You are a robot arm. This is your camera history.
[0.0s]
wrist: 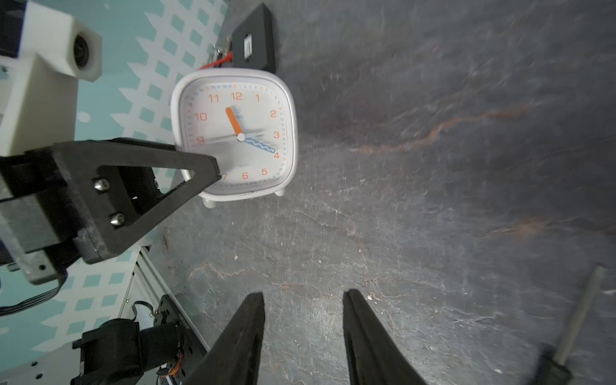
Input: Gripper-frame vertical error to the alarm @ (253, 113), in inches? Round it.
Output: up by 2
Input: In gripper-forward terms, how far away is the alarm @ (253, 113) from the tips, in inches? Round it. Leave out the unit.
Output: 5
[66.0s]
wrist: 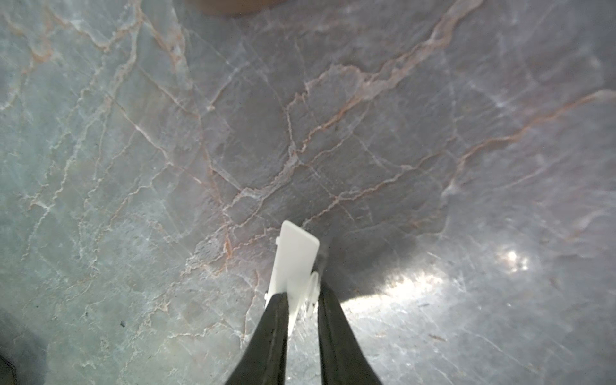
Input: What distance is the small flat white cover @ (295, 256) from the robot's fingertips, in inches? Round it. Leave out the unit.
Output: 1
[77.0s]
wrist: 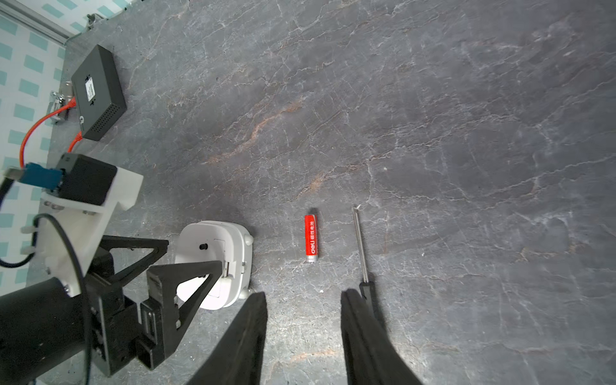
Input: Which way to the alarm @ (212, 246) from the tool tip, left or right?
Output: left
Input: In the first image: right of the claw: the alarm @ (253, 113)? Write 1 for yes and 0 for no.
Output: 0
